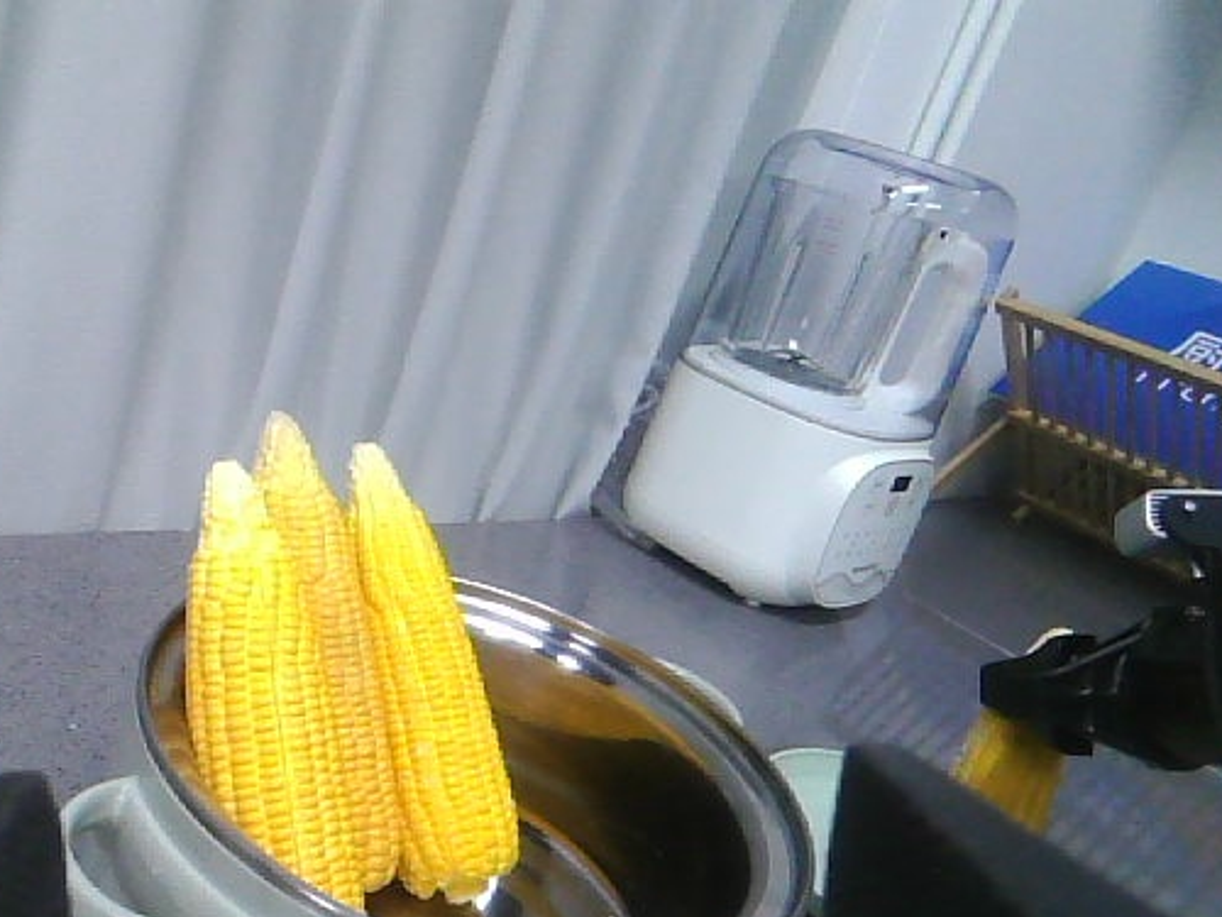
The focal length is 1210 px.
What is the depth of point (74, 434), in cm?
72.2
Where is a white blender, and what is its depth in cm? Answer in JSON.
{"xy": [783, 465], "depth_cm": 92.6}
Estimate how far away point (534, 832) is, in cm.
50.9
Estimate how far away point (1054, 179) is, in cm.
134.2
